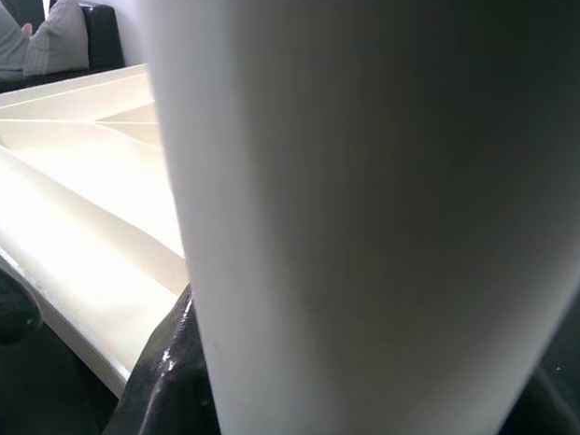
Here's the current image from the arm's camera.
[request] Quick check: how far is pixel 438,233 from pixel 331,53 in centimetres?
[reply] about 2.6 centimetres
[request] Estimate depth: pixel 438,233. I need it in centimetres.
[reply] about 4.8 centimetres
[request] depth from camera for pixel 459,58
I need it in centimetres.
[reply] about 4.1 centimetres
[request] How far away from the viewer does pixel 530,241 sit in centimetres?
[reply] about 5.0 centimetres
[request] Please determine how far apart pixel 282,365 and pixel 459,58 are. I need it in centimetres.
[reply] about 4.9 centimetres
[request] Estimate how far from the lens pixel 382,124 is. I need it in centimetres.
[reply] about 4.4 centimetres
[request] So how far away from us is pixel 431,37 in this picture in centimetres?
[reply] about 4.0 centimetres
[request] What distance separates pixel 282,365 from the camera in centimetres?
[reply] about 5.9 centimetres
